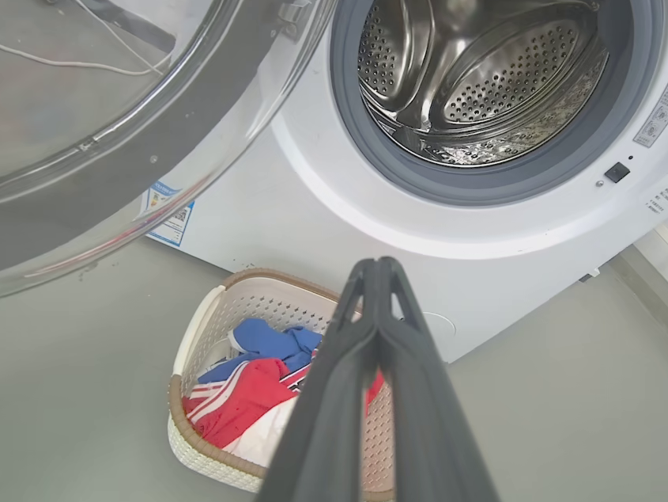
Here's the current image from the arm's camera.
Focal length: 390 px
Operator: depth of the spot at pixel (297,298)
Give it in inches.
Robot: ~22.1 in
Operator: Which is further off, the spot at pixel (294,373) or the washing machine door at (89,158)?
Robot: The spot at pixel (294,373)
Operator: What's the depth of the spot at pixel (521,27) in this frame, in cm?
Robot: ~67.1 cm
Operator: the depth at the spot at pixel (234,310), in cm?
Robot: ~55.5 cm
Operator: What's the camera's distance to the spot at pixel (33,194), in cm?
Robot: ~26.2 cm
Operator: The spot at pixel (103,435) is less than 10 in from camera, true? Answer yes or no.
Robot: No
